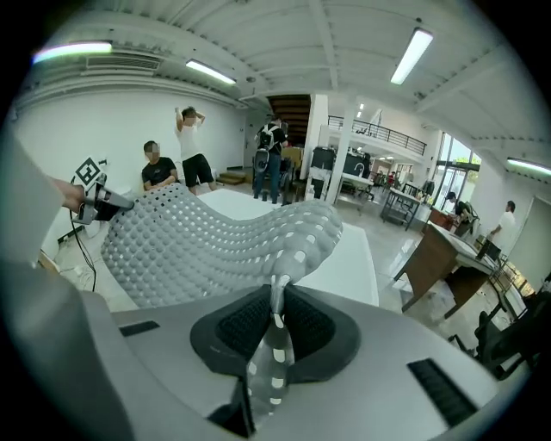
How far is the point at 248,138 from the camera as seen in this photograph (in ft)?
13.769

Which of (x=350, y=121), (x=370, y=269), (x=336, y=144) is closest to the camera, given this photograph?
(x=370, y=269)

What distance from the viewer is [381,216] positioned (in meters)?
2.685

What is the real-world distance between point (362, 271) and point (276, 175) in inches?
96.17

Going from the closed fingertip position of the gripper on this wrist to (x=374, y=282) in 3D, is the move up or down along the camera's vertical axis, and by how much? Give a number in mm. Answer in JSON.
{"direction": "down", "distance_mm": 230}

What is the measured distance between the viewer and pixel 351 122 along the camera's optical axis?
2.153 meters

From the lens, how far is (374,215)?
2.750 m

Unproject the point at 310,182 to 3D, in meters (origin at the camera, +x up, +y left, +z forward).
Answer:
(0.839, -0.640, 2.652)

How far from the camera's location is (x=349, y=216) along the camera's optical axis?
2.515 m

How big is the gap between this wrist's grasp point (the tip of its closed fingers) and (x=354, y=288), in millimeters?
568

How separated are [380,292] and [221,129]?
16.130 feet

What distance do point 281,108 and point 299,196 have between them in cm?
269.8

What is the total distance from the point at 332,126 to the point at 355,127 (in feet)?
4.119

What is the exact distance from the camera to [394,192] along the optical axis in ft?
7.340

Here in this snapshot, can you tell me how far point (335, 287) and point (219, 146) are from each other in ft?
14.232

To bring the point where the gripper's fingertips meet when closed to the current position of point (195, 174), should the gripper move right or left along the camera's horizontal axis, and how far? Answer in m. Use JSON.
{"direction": "left", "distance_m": 1.357}

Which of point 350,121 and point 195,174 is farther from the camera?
point 350,121

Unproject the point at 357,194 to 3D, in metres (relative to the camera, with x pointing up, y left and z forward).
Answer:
(0.729, -2.062, 3.116)

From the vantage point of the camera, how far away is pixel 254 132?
411.5 cm

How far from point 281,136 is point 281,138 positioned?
0.109ft

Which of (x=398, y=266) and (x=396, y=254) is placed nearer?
(x=398, y=266)

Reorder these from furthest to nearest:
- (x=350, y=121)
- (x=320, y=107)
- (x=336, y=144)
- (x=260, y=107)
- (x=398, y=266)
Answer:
(x=336, y=144) > (x=260, y=107) > (x=320, y=107) > (x=350, y=121) > (x=398, y=266)

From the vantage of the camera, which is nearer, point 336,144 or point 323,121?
point 323,121

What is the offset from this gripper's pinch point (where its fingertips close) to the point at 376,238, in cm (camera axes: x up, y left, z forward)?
(-23.4, -167.4, 182.6)

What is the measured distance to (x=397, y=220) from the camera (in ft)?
8.187

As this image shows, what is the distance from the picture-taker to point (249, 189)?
3.304m

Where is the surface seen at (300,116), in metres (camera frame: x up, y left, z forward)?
(3.028, -0.593, 3.114)
